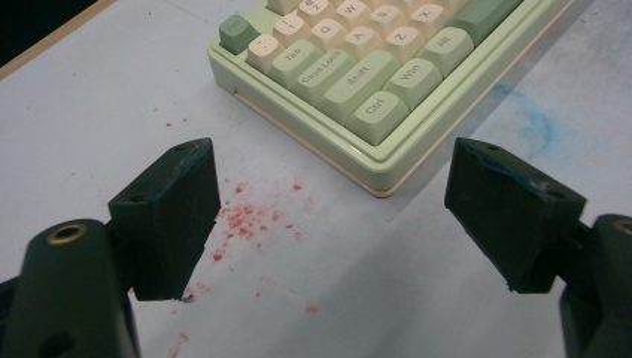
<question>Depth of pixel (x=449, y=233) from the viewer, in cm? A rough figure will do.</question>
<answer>Looks like 13 cm.</answer>
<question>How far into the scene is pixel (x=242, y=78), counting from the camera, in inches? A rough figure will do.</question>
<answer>I'd estimate 7 in.</answer>
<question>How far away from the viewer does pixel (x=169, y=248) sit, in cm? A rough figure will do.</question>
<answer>Pixel (x=169, y=248) sits about 8 cm away.</answer>
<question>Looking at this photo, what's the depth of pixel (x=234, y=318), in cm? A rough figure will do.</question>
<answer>Pixel (x=234, y=318) sits about 14 cm away.</answer>
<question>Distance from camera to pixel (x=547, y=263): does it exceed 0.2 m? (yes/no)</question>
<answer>No.</answer>
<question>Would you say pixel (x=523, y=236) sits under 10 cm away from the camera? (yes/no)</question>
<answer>Yes.</answer>
